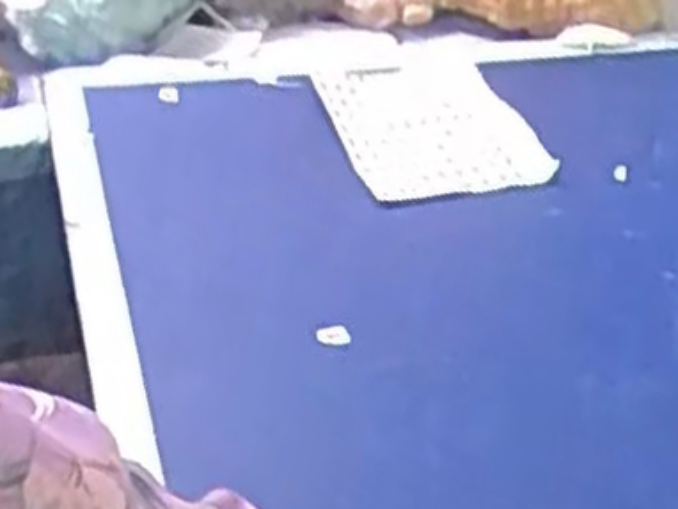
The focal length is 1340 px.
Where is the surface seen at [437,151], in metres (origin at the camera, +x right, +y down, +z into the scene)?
(0.050, -0.052, 0.680)

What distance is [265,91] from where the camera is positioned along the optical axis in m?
0.70

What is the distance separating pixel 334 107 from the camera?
0.72m

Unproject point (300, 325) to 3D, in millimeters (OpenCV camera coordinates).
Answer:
(-16, 30, 574)

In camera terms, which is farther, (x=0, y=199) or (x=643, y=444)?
(x=0, y=199)

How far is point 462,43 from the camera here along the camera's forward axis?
80.7 centimetres

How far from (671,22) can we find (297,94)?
0.875 feet

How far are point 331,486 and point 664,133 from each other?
31.2 centimetres

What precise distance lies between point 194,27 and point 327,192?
0.19 meters

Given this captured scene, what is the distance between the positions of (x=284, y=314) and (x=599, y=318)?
0.14 metres

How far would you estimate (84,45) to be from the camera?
2.496 feet

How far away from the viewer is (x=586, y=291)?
1.964 feet

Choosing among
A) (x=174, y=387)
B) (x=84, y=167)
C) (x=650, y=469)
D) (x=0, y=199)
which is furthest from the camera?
(x=0, y=199)

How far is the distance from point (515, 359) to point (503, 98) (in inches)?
8.19

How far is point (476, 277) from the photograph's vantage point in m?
0.59

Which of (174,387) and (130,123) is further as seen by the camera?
(130,123)

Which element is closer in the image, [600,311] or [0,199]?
[600,311]

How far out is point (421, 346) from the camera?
55.0 cm

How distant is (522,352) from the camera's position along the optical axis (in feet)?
1.83

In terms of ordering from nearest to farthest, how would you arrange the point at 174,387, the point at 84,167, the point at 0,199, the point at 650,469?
the point at 650,469 → the point at 174,387 → the point at 84,167 → the point at 0,199

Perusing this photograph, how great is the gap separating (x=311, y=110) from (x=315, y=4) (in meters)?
0.15

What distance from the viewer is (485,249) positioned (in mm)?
613

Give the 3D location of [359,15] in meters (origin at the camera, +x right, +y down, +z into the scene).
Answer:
(0.013, -0.147, 0.821)
